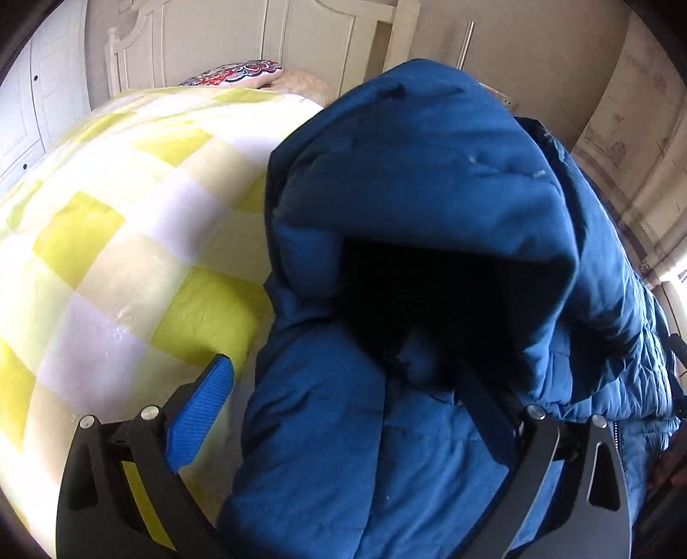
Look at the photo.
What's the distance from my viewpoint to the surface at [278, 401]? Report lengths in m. 0.097 meters
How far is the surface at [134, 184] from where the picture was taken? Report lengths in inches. 4.8 inches
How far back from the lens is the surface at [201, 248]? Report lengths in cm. 13.9 centimeters
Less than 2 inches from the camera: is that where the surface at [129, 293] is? no
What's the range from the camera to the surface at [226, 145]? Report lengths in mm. 179 millimeters
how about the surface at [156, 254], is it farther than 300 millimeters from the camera no
